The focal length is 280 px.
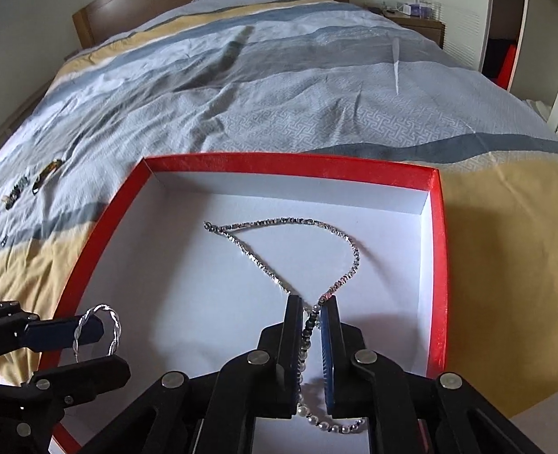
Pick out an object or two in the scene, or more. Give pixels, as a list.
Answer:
- silver chain (287, 220)

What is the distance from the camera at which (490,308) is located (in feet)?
0.351

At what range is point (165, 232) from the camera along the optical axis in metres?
0.191

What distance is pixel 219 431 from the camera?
1.96 inches

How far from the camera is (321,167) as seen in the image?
0.154 metres

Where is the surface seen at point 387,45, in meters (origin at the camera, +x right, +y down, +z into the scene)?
(0.163, -0.291, 0.343)

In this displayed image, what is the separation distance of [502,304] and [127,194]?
0.826ft

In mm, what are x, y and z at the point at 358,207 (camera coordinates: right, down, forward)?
(49, -12, 164)

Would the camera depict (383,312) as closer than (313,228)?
Yes

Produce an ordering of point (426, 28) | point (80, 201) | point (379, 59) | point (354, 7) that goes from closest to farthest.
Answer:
point (80, 201) → point (379, 59) → point (354, 7) → point (426, 28)

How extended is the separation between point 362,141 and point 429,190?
81mm

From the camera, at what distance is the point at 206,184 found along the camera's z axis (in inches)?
7.64

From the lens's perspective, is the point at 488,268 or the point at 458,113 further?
the point at 458,113

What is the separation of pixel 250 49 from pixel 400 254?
478 millimetres

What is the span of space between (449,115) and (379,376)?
0.787 ft

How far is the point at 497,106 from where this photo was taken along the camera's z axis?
21.1cm

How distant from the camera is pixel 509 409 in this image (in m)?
0.073

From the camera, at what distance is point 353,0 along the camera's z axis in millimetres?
1244
